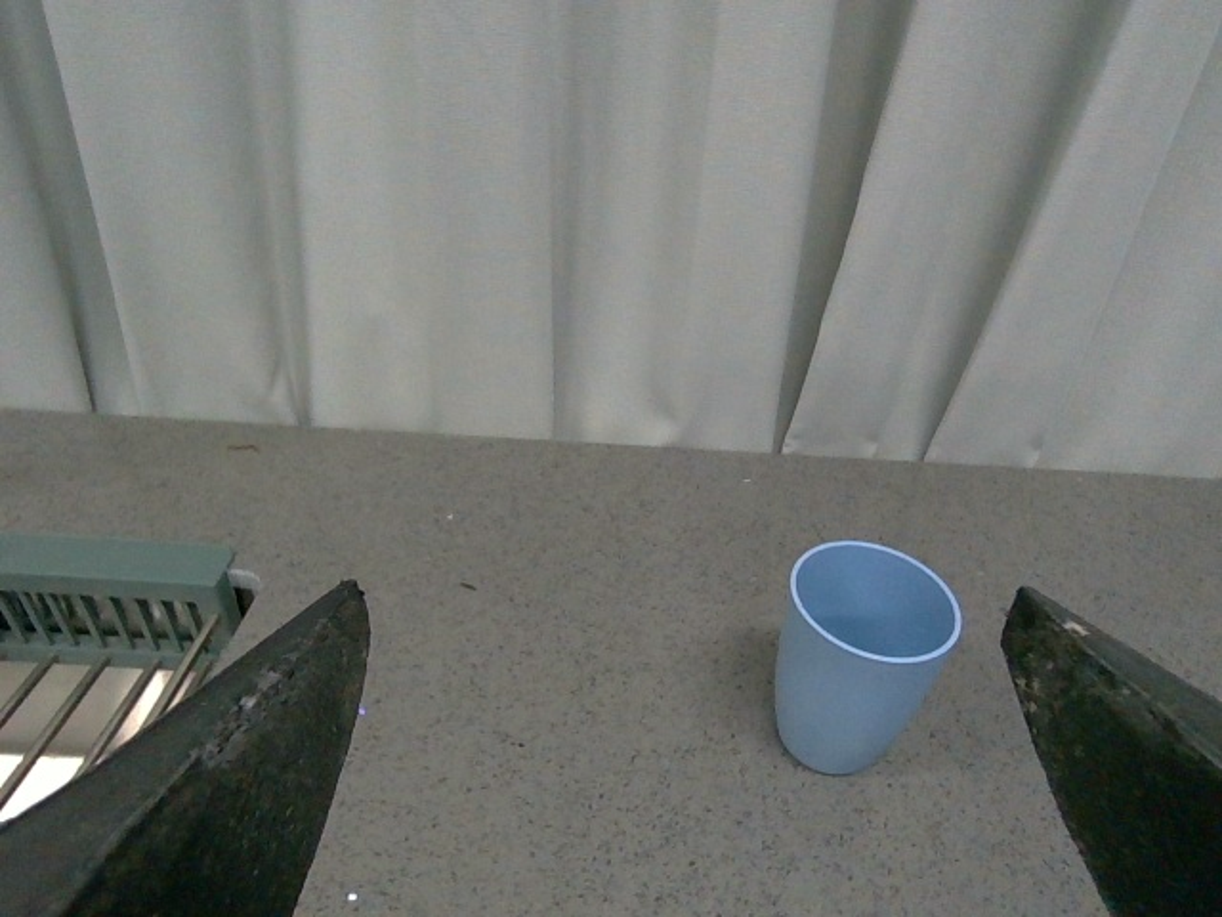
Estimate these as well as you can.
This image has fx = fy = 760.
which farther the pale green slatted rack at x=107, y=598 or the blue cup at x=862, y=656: the pale green slatted rack
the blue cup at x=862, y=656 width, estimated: 7 centimeters
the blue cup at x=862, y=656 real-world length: 12 centimeters
